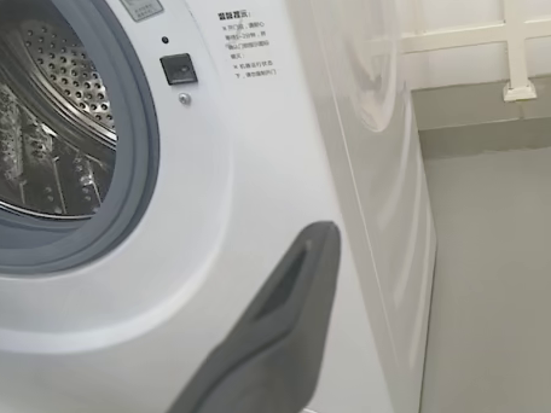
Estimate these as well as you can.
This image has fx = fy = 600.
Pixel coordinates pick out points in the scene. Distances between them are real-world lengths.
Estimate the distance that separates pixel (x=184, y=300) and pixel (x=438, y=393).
roughly 34.1 centimetres
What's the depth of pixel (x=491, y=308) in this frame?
Roughly 80.1 centimetres.
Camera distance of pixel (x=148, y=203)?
The camera is 53.4 centimetres from pixel (x=148, y=203).
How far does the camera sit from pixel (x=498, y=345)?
I'd estimate 73.6 centimetres.
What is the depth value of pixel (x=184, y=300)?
Depth: 55.0 centimetres.
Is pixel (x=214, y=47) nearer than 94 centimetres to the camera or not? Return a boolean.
True
